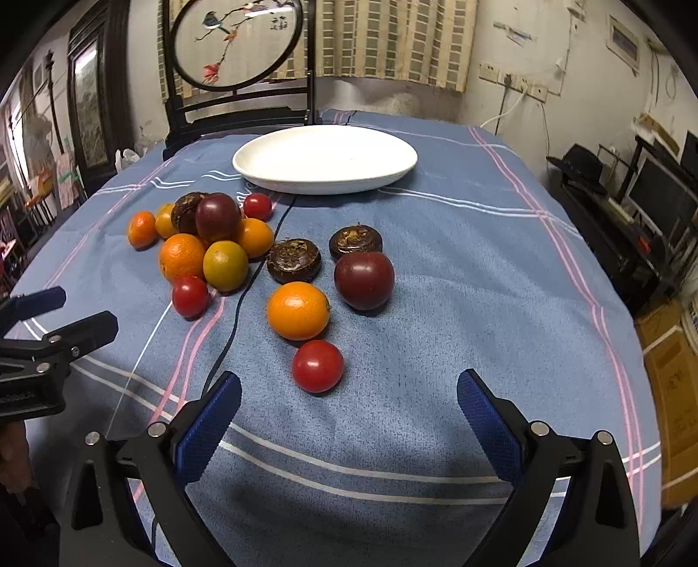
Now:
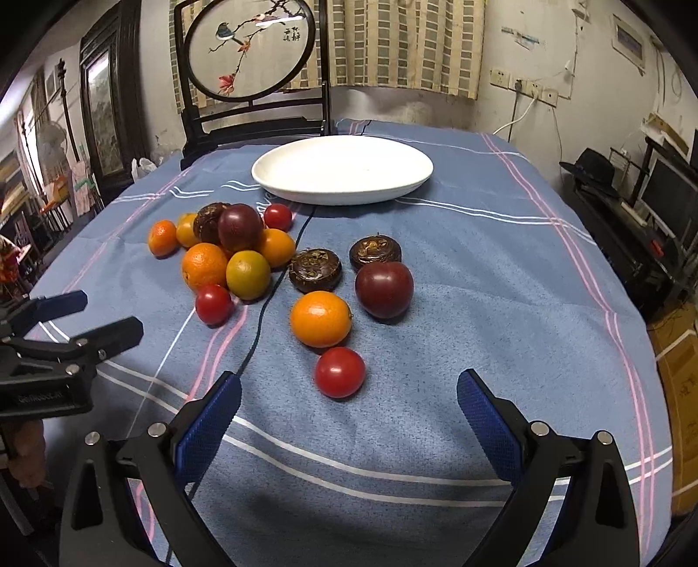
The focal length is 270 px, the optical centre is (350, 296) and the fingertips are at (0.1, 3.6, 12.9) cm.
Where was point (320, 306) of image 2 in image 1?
[297, 297]
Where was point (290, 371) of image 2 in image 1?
[267, 365]
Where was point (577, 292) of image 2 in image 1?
[564, 285]
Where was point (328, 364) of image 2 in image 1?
[306, 358]
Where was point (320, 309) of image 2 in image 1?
[298, 301]
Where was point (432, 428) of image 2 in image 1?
[414, 424]
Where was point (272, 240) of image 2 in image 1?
[250, 230]
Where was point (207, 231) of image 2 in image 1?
[184, 221]
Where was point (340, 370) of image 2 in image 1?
[317, 364]
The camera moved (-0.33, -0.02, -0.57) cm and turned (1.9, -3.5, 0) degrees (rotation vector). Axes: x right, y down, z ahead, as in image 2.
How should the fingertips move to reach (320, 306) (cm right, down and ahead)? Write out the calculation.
In image 1: (297, 297)
Lens distortion: small
Without the rotation = (297, 297) rotated by (-1.9, 3.5, 0) degrees = (314, 306)
Parallax in x = 314 - 320 = -6 px, too small to triangulate
Depth by eye ≈ 16.4 cm
Right of the camera = (x - centre x) × depth / focal length = (320 - 350) × 16.4 / 270 = -1.8 cm
Down from the camera = (y - centre y) × depth / focal length = (306 - 296) × 16.4 / 270 = 0.6 cm
Offset = (right, down, depth) - fingertips = (-1.8, 0.6, 16.4) - (0.1, 3.6, 12.9) = (-1.9, -3.0, 3.5) cm
Would the fingertips close on that exact spot? no
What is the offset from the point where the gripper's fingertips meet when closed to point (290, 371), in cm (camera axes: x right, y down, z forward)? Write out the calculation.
In image 1: (267, 365)
Lens distortion: small
Without the rotation = (267, 365) rotated by (-1.9, 3.5, 0) degrees = (284, 373)
Parallax in x = 284 - 290 = -6 px, too small to triangulate
Depth by eye ≈ 16.6 cm
Right of the camera ≈ -3.9 cm
Down from the camera ≈ 4.8 cm
Offset = (right, down, depth) - fingertips = (-3.9, 4.8, 16.6) - (0.1, 3.6, 12.9) = (-4.0, 1.2, 3.7) cm
Would the fingertips close on that exact spot? no
